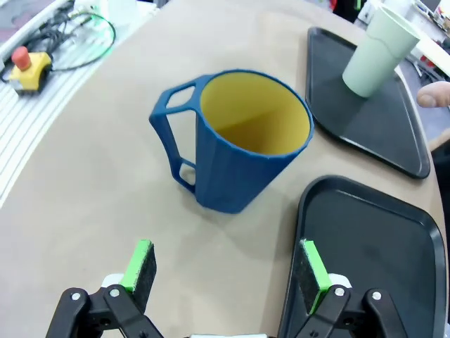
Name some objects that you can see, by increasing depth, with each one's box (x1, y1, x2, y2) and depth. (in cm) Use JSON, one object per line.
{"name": "blue mug", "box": [149, 70, 314, 213], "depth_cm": 21.6}
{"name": "black tray", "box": [278, 176, 446, 338], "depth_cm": 26.4}
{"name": "light green cup", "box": [342, 6, 420, 98], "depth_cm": 28.8}
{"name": "black tray", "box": [306, 27, 430, 179], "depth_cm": 37.6}

